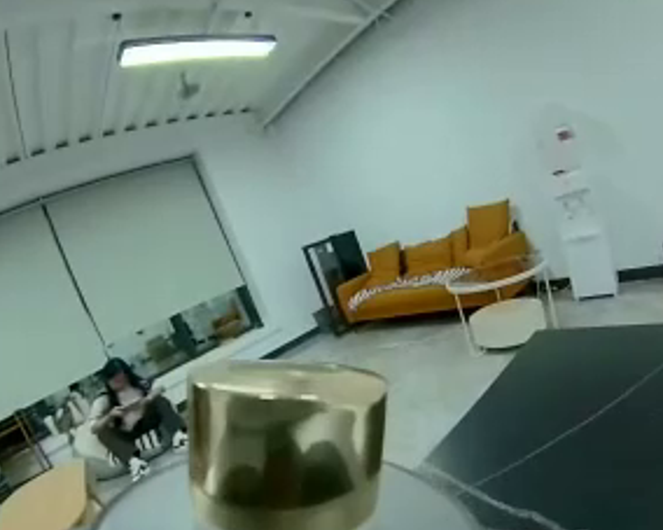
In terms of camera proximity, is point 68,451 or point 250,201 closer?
point 68,451

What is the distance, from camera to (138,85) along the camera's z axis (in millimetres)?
2829

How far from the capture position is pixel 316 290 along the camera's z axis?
4.526 metres

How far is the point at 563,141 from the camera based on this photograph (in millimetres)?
2184

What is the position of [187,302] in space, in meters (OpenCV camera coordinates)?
(-1.593, 0.377, 3.712)

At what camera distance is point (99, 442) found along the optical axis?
6.776ft

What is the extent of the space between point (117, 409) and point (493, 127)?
367.2 cm

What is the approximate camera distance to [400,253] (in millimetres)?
3729

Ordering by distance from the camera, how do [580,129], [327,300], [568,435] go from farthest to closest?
1. [327,300]
2. [580,129]
3. [568,435]

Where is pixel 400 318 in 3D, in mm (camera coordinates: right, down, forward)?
(742, 557, 3739)

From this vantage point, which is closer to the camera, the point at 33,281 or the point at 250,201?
the point at 33,281

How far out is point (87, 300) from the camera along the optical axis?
3.063 metres

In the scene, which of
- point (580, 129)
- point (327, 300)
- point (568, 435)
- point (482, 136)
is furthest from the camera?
point (327, 300)

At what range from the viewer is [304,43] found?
3.412 meters

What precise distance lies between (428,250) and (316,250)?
1198mm

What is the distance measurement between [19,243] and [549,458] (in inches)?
161.05

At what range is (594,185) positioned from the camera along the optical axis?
213.3cm

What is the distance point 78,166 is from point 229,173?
1.686 metres

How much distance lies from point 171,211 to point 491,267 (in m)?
3.273

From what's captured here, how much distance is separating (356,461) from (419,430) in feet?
5.521

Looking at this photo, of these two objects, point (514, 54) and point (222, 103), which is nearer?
point (514, 54)

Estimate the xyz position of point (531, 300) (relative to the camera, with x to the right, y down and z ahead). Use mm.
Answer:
(1258, 176, 2111)

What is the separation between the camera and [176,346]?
11.766ft
